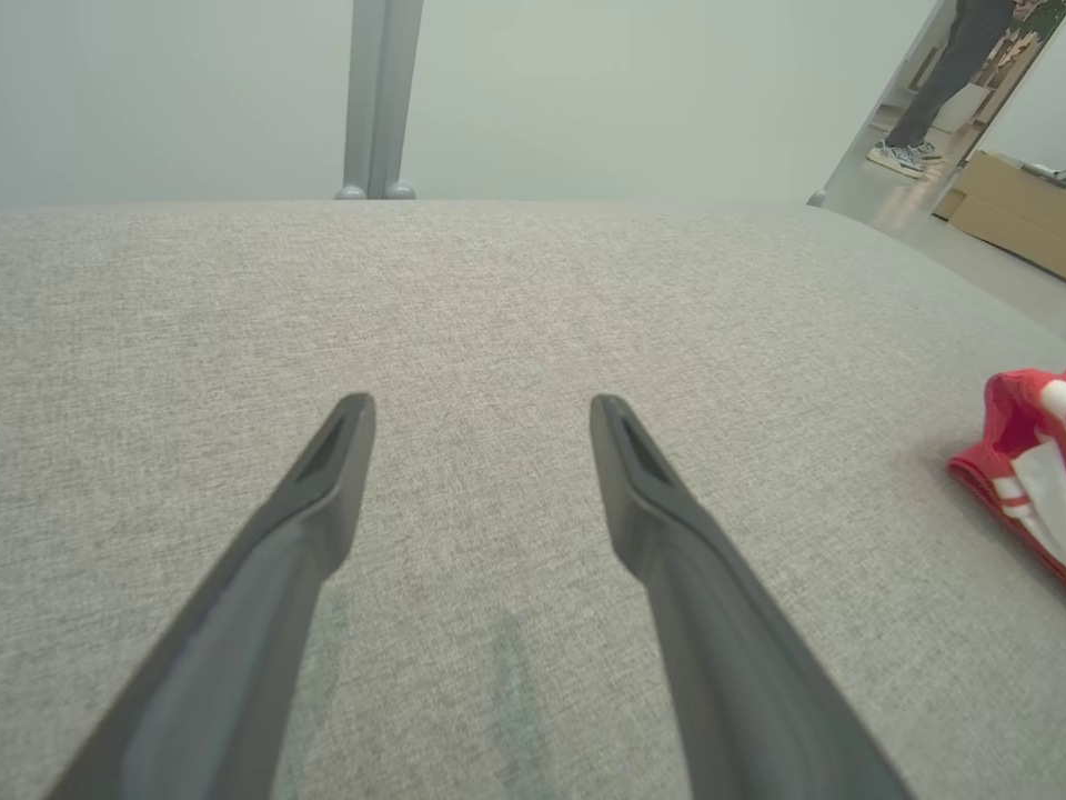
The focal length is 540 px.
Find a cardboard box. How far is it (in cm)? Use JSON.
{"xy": [1005, 207], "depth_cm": 205.9}
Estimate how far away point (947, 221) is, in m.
2.222
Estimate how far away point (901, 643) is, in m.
0.166
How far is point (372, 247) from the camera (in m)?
0.284
